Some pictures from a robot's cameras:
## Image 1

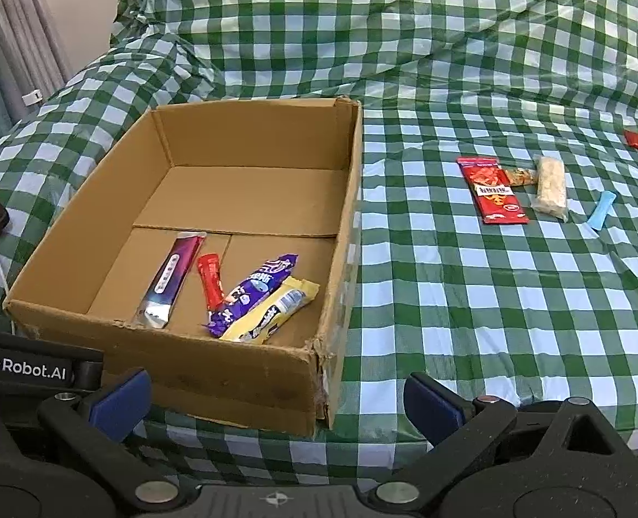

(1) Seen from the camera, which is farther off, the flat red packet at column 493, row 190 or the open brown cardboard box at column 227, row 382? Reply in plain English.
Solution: For the flat red packet at column 493, row 190 versus the open brown cardboard box at column 227, row 382, the deeper object is the flat red packet.
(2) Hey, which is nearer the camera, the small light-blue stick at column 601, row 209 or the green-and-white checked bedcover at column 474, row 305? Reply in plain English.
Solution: From the camera's viewpoint, the closer of the small light-blue stick at column 601, row 209 and the green-and-white checked bedcover at column 474, row 305 is the green-and-white checked bedcover.
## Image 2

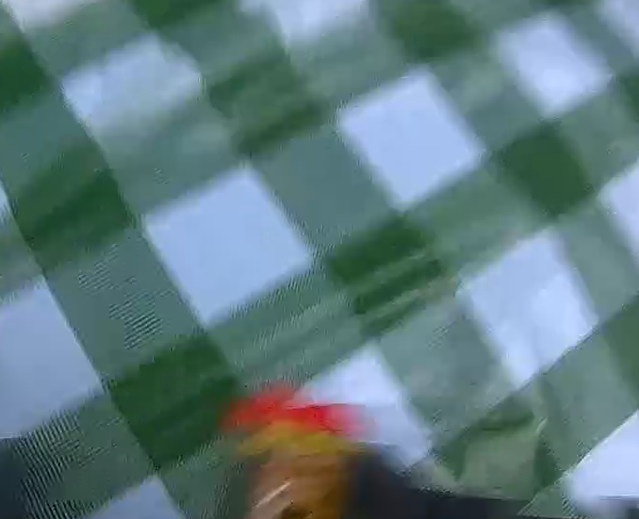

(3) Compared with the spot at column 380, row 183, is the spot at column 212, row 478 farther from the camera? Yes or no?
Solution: No
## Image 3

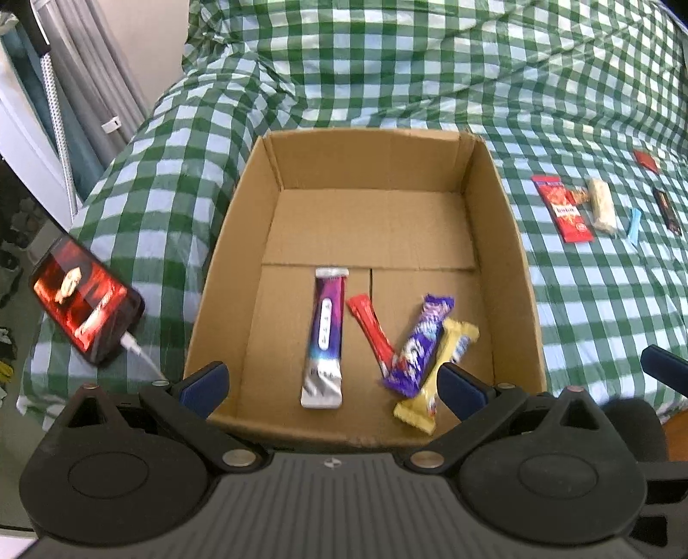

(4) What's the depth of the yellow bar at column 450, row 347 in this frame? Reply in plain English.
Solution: The depth of the yellow bar at column 450, row 347 is 29.1 cm.
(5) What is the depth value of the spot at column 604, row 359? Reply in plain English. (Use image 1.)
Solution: In camera coordinates, the spot at column 604, row 359 has a depth of 33.8 cm.
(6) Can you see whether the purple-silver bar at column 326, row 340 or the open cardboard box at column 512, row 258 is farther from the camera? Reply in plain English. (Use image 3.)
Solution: As for the purple-silver bar at column 326, row 340 and the open cardboard box at column 512, row 258, the farther away is the purple-silver bar.
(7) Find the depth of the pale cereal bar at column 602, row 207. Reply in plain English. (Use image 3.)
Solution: From where the picture was taken, the pale cereal bar at column 602, row 207 is about 38.8 cm away.
